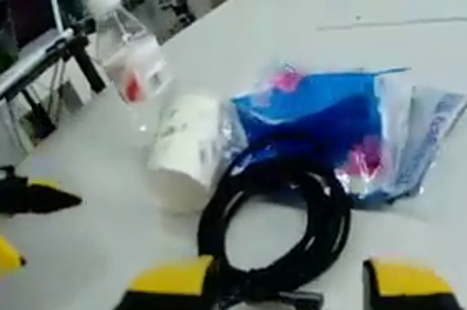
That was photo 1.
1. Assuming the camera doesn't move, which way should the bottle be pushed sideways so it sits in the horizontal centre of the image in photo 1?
right
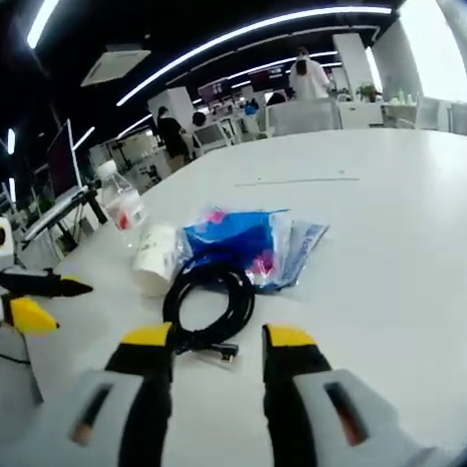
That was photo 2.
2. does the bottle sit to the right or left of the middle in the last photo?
left
